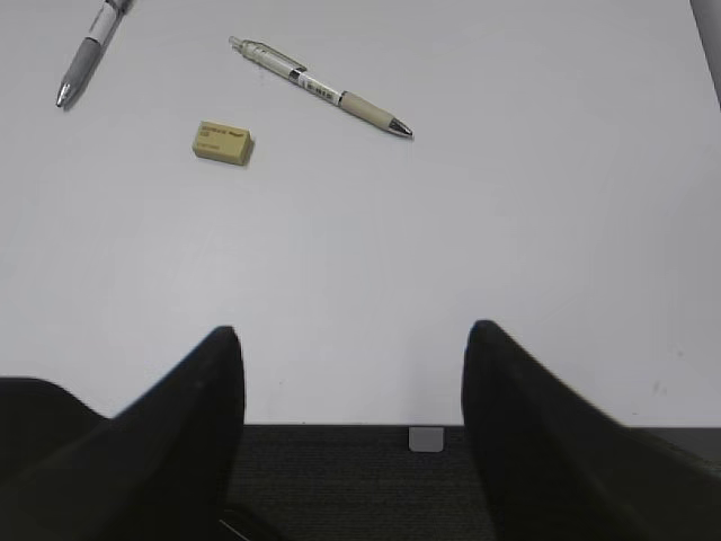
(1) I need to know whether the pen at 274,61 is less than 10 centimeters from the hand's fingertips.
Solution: nope
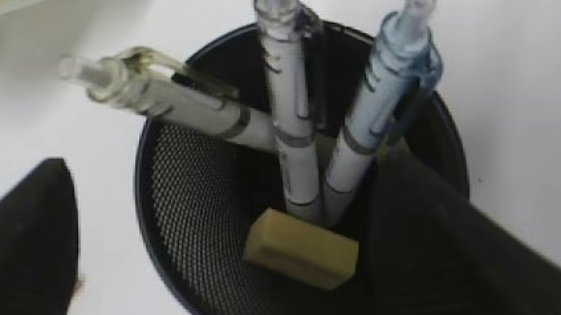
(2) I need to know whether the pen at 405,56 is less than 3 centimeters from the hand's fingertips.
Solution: nope
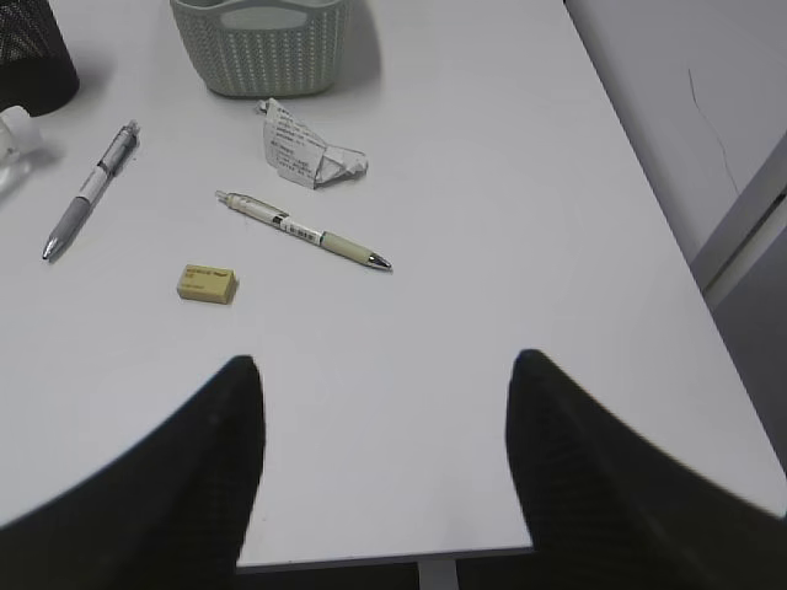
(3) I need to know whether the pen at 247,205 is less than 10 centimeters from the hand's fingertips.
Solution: nope
